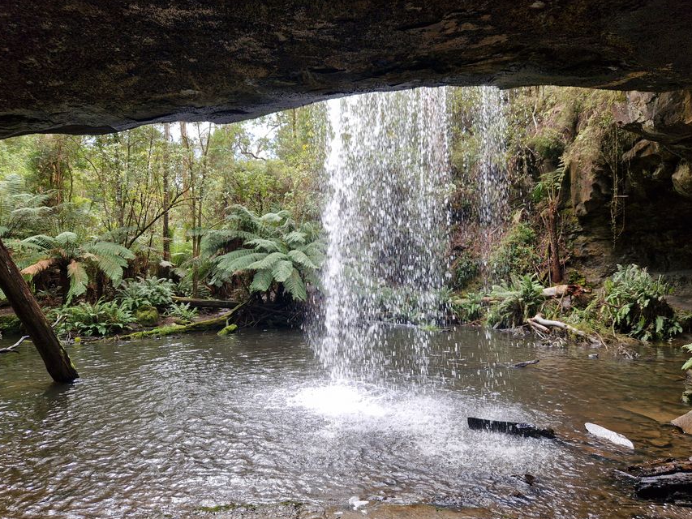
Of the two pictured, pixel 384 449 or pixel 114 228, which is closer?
pixel 384 449

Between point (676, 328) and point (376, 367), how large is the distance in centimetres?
547

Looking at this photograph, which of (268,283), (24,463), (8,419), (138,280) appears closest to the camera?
(24,463)

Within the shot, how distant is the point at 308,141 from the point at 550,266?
10205 millimetres

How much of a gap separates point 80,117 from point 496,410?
416 cm

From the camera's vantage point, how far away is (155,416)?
13.0 feet

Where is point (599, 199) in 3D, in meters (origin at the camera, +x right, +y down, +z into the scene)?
(5.54, -1.30, 8.44)

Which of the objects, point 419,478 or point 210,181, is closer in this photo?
point 419,478

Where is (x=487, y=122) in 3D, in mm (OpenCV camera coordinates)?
(4890, -4761, 13352)

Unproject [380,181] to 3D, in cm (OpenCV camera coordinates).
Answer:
(118, -271, 1338)

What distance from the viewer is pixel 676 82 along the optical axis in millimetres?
2312

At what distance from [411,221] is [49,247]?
34.8 ft

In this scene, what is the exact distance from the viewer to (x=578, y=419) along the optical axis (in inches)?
142

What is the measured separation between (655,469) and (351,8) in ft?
10.4

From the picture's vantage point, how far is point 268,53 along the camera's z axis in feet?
5.77

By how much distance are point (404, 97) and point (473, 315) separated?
7046 millimetres

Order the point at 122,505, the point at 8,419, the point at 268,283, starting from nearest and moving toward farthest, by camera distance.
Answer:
the point at 122,505, the point at 8,419, the point at 268,283

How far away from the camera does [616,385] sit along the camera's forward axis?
4586mm

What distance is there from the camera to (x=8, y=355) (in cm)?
716

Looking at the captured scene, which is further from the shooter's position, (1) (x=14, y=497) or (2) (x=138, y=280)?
(2) (x=138, y=280)

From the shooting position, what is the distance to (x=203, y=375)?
555cm

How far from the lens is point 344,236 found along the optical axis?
12.9 meters

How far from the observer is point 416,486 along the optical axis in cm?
253
